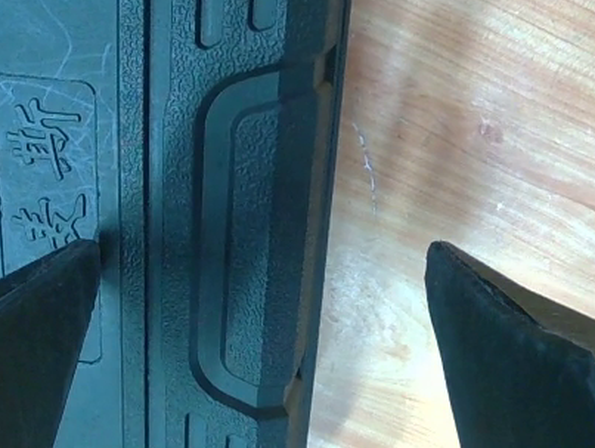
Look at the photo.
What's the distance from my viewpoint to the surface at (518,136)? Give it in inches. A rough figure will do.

It's roughly 8 in from the lens.

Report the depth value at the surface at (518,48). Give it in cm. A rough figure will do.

18 cm, roughly.

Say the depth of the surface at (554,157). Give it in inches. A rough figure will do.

I'd estimate 8 in.

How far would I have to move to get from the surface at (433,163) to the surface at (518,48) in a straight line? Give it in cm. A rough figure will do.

Roughly 5 cm in a straight line.

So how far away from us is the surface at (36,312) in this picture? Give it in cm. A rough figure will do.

About 11 cm from the camera.

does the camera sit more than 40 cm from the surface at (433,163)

nope

